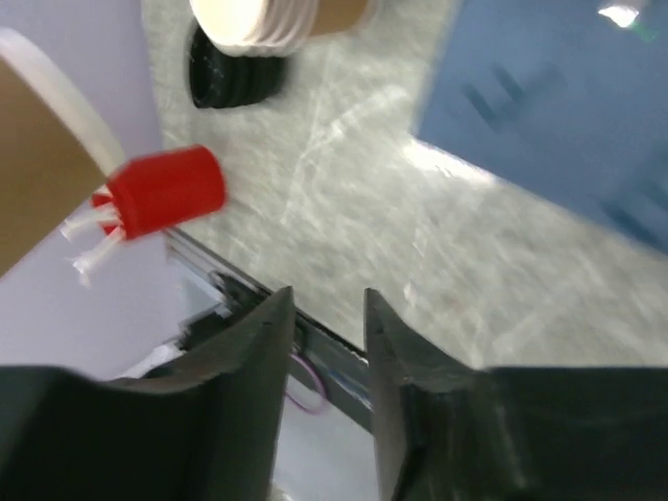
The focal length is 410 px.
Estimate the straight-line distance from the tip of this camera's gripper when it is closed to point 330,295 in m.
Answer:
0.38

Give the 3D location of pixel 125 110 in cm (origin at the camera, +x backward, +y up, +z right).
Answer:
(-65.9, 22.4, -35.0)

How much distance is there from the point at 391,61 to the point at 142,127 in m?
0.51

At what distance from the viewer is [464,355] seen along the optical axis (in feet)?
1.34

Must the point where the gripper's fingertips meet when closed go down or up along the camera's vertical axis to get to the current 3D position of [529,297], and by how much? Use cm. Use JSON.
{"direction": "down", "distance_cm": 2.3}

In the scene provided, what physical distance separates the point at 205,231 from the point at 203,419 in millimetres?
664

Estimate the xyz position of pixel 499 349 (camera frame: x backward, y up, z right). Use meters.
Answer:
(-0.378, -0.093, 0.146)

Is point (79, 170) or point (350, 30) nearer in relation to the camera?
point (79, 170)

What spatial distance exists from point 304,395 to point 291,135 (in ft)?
1.32

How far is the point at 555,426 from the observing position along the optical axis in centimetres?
3.1

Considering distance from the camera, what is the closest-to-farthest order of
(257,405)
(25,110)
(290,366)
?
(257,405), (25,110), (290,366)

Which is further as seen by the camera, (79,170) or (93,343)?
(93,343)

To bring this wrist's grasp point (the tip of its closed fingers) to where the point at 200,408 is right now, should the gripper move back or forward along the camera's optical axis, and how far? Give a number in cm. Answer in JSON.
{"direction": "back", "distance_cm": 8.6}

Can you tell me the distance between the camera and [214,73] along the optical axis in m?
0.42

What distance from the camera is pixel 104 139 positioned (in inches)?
6.29

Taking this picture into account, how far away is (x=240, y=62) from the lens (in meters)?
0.40

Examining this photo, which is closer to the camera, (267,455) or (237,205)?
(267,455)

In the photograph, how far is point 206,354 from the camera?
0.287ft

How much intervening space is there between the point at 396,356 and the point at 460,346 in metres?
0.35

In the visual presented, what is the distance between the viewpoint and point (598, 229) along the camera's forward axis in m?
0.29

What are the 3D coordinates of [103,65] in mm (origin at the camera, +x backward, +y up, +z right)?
(-614, 277, -360)

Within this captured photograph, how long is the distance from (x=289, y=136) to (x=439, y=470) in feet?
1.48

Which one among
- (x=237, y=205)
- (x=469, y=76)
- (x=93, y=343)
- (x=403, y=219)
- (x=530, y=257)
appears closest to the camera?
(x=469, y=76)

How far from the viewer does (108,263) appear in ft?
2.41

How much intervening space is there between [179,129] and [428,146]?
1.451 feet

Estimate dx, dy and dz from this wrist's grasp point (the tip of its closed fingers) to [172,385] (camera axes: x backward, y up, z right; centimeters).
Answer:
(8.4, -0.3, -2.2)

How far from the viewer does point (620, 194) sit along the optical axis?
0.881ft
